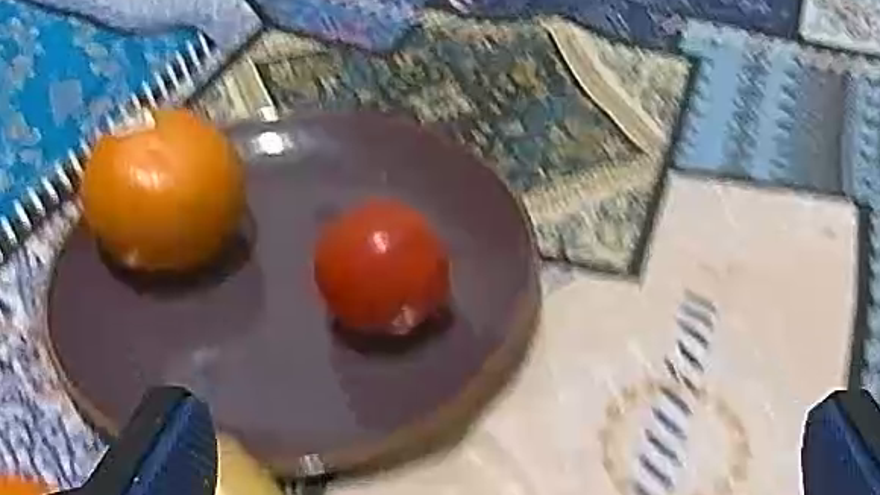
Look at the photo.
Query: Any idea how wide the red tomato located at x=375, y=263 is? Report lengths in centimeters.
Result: It measures about 4.7 centimeters.
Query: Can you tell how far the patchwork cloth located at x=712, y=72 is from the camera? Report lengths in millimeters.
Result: 515 millimeters.
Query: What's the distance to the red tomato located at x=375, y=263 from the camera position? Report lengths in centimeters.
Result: I'd estimate 32.6 centimeters.
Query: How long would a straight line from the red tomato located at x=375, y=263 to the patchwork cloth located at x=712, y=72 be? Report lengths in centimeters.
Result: Close to 26.3 centimeters.
